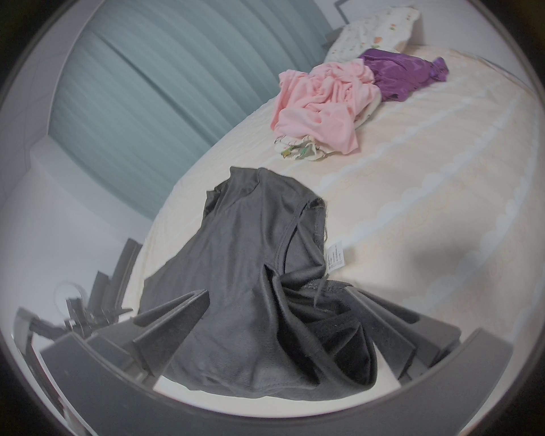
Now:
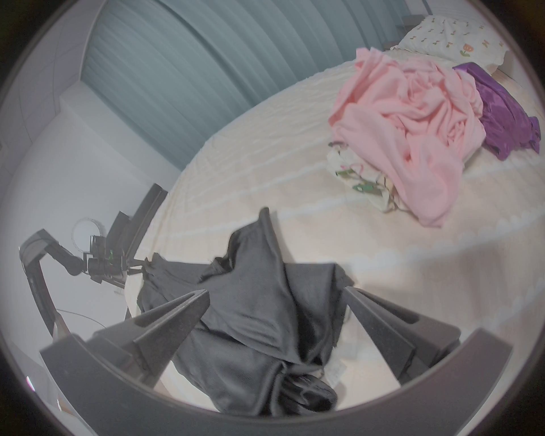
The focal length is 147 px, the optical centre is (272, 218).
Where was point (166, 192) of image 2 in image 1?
[141, 243]
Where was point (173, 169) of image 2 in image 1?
[145, 220]
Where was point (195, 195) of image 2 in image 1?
[174, 225]
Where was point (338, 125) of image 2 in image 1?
[277, 126]
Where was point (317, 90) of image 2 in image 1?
[263, 117]
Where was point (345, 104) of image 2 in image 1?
[278, 111]
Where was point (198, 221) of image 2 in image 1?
[182, 239]
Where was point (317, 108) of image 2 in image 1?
[264, 128]
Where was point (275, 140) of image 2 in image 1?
[237, 159]
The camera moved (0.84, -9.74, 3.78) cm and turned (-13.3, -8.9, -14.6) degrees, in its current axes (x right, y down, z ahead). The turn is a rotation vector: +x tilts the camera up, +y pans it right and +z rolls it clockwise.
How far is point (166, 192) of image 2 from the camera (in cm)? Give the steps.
Same point in image 1: (141, 243)
Lens distortion: too large to triangulate
Estimated depth ≈ 197.9 cm
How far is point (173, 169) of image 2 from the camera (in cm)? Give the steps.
Same point in image 1: (145, 220)
Lens distortion: too large to triangulate
Estimated depth ≈ 211.8 cm
